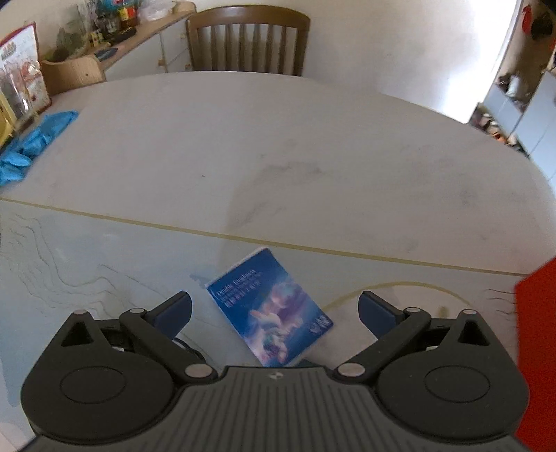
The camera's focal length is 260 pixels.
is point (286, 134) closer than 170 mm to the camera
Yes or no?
no
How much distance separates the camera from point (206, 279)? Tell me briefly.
About 195 mm from the camera.
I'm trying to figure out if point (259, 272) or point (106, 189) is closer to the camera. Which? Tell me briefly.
Point (259, 272) is nearer.
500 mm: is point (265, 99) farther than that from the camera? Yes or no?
no
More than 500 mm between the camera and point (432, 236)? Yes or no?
no
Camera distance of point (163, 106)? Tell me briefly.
It's 320 mm away.
